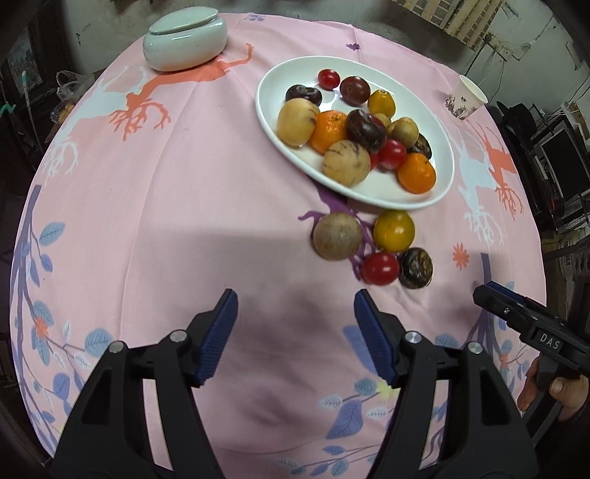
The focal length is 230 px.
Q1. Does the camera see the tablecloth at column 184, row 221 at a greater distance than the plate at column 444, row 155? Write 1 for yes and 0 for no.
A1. 0

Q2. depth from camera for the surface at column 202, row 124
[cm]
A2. 21.4 cm

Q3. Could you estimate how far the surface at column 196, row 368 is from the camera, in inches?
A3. 2.4 in

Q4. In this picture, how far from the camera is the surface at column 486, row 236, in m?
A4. 0.242 m

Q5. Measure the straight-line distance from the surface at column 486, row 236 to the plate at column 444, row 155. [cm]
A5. 13.4 cm

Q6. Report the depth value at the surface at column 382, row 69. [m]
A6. 0.315 m

